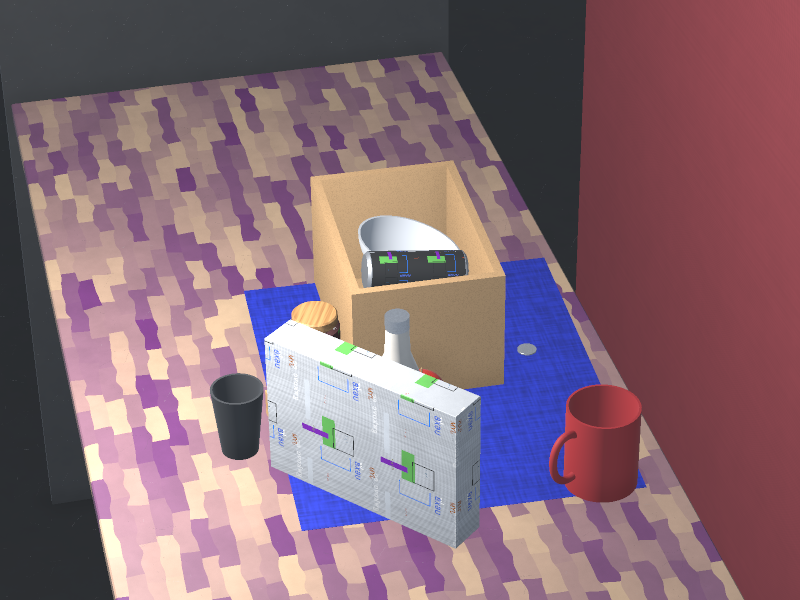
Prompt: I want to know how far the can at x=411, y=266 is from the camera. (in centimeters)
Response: 303cm

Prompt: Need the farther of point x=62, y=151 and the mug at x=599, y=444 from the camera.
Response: point x=62, y=151

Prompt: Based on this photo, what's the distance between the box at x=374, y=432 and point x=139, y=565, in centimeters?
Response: 32cm

